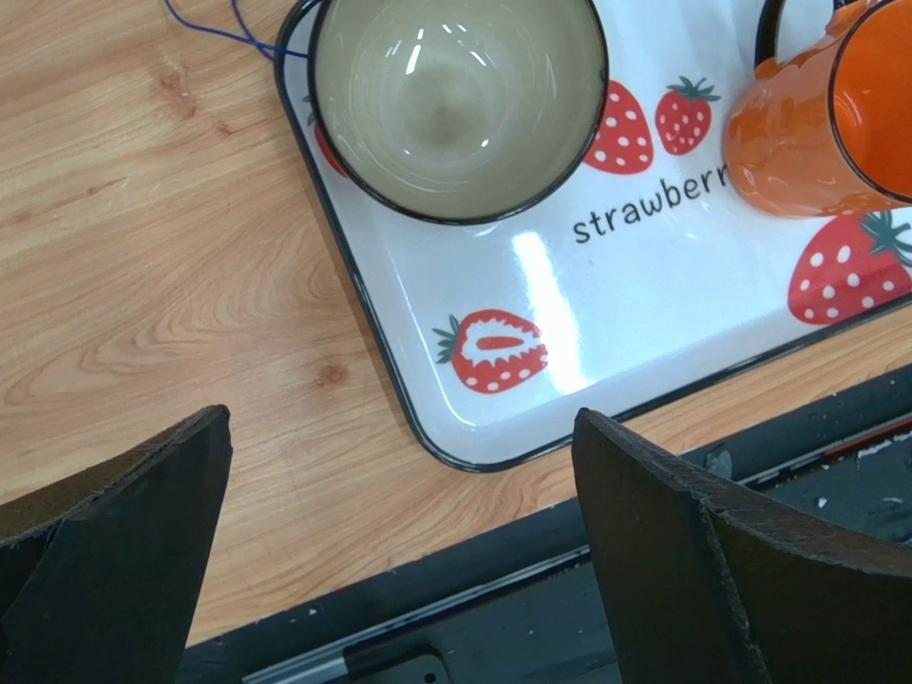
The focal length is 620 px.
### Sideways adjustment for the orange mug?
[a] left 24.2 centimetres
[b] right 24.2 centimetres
b

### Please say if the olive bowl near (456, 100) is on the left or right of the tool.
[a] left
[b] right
b

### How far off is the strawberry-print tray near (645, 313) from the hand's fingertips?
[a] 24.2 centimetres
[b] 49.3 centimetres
a

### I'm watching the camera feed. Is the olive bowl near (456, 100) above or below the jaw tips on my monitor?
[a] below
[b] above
b

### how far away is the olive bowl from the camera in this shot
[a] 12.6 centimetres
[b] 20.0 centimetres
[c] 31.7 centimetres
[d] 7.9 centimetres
c

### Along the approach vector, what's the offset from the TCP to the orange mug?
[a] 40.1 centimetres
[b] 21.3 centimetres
b

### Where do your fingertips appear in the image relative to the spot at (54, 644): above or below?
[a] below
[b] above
b

